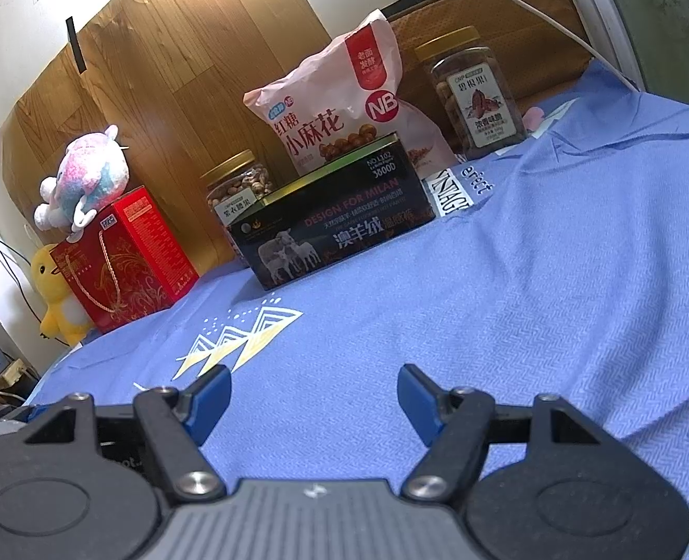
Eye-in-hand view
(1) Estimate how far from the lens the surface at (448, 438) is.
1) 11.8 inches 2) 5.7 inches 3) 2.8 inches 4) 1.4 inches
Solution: 3
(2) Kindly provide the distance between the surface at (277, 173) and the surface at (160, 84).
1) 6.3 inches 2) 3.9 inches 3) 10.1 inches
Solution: 3
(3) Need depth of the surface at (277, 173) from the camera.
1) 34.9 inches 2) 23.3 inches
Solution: 2
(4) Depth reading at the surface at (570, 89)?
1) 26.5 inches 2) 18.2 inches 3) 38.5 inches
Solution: 2
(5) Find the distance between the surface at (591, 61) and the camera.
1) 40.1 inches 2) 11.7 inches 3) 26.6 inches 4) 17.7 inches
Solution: 4
